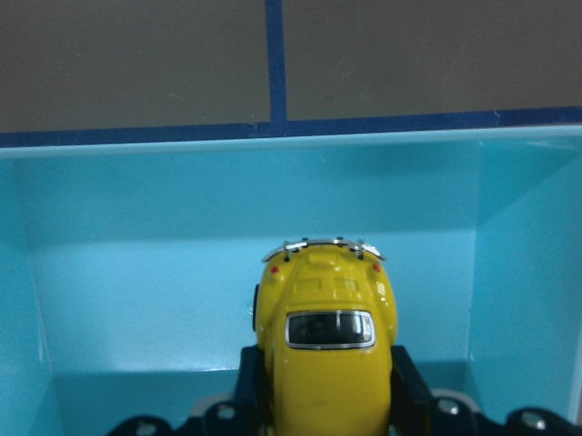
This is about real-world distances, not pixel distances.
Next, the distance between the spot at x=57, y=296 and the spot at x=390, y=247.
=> 9.1 inches
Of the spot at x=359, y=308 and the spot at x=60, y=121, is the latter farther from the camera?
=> Yes
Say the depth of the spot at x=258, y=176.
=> 10.6 inches
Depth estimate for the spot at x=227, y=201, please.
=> 10.7 inches
